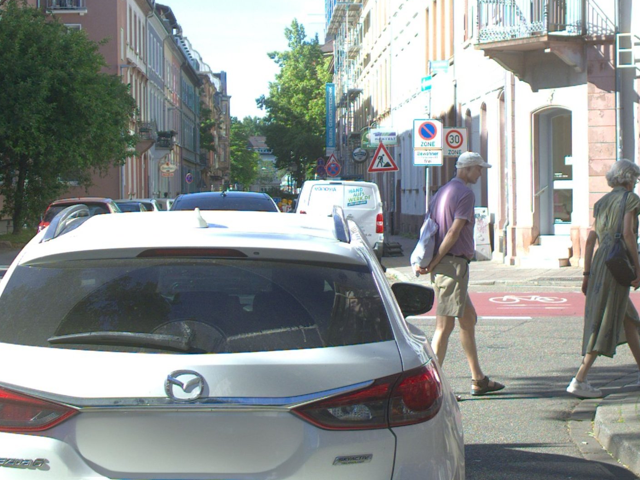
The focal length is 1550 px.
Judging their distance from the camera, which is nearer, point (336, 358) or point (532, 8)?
point (336, 358)

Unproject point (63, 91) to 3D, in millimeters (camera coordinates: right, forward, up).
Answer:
(-6903, 41705, 3958)

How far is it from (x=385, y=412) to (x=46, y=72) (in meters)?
39.0

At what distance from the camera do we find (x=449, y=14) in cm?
4583

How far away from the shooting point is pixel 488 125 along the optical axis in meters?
36.7

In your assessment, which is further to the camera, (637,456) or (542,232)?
(542,232)

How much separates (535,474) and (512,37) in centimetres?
2141

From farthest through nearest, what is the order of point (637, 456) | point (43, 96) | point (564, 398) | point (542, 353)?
point (43, 96)
point (542, 353)
point (564, 398)
point (637, 456)

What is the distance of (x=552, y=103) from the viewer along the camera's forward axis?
29.8 meters

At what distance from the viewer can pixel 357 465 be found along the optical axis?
15.1 feet

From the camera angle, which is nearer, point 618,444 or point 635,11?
point 618,444

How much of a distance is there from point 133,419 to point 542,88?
26.0 meters

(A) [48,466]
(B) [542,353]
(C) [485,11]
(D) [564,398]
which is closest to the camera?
(A) [48,466]

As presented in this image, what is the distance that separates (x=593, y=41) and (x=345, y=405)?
24.7 m

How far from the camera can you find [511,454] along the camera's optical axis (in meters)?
9.26

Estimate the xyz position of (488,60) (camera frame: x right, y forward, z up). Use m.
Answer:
(3.97, 36.53, 4.19)

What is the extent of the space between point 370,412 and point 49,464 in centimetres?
96

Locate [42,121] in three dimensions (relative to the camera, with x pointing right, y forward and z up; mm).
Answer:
(-7287, 40746, 3102)

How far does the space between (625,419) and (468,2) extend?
2990cm

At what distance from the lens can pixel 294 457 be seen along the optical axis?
174 inches

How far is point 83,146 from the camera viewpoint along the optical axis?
1658 inches

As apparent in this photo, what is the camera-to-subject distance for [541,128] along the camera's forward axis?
30.0 meters

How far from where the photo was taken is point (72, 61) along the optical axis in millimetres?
42533
